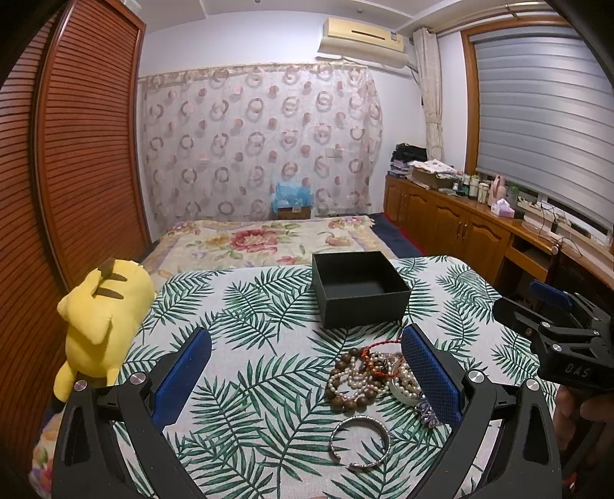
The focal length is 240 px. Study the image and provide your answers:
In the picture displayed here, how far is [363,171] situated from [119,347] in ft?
7.600

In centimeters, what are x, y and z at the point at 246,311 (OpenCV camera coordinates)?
(-9.6, 7.9, 36.0)

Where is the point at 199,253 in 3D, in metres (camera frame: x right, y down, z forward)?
(-0.543, -0.039, 1.109)

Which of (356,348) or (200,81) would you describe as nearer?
(356,348)

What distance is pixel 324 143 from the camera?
2.019 meters

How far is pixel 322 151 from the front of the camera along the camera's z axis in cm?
205.7

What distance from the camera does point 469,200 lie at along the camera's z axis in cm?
141.0

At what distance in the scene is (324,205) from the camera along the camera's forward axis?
228.0 centimetres

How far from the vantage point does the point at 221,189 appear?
79.74 inches

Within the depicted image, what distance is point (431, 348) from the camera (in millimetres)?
84

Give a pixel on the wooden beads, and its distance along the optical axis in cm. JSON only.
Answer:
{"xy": [347, 401], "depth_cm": 21.6}

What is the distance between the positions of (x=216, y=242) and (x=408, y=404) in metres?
1.241

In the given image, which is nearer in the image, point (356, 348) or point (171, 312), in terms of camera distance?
point (356, 348)

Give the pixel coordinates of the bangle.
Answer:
[360, 441]

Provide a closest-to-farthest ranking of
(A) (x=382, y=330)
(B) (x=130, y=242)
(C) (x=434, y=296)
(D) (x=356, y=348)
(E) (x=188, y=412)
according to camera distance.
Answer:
(E) (x=188, y=412) → (D) (x=356, y=348) → (A) (x=382, y=330) → (C) (x=434, y=296) → (B) (x=130, y=242)

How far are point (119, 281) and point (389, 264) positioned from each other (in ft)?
2.267

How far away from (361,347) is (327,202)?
2.095m

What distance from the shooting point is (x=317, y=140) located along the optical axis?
200.2cm

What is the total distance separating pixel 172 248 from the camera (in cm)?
110.1

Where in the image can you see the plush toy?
(98,323)
